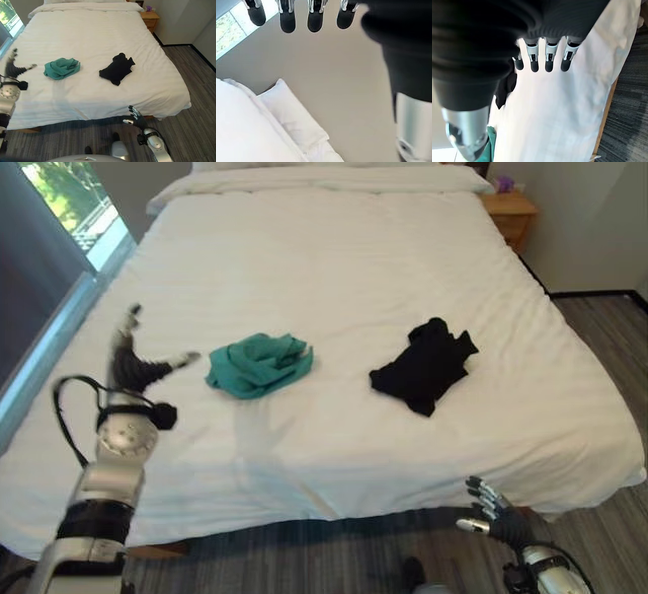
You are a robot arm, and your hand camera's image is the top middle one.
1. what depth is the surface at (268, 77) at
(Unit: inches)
49.4
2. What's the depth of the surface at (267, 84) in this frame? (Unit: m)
1.250
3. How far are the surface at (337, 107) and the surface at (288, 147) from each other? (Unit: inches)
17.1
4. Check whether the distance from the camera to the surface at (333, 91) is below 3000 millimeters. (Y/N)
Y
